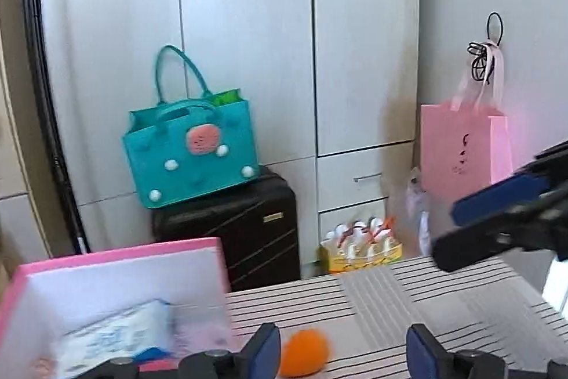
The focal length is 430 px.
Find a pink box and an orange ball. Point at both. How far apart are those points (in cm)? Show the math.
Pink box: at (51, 297), depth: about 35.7 cm
Orange ball: at (306, 352), depth: about 38.5 cm
Difference in the image plane: about 25.9 cm
Depth difference = 38.5 - 35.7 = 2.8 cm
Total distance = sqrt(difference in the image plane^2 + depth difference^2) = sqrt(25.9^2 + 2.8^2) = 26.1 cm
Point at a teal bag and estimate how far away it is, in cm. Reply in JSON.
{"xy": [193, 148], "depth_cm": 90.5}
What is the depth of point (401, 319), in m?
0.46
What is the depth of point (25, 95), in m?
0.99
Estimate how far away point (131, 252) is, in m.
0.37
